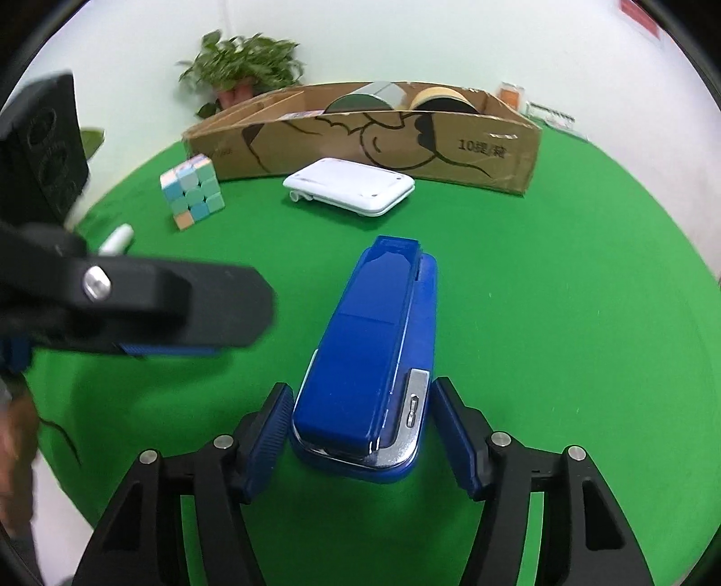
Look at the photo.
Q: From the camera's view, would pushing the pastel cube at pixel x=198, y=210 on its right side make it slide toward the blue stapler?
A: No
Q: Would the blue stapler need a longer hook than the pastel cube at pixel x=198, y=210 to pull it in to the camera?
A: No
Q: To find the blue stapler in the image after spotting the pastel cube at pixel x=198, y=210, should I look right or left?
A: Right
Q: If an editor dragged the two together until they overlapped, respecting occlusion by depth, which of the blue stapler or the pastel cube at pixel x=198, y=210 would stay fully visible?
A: The blue stapler
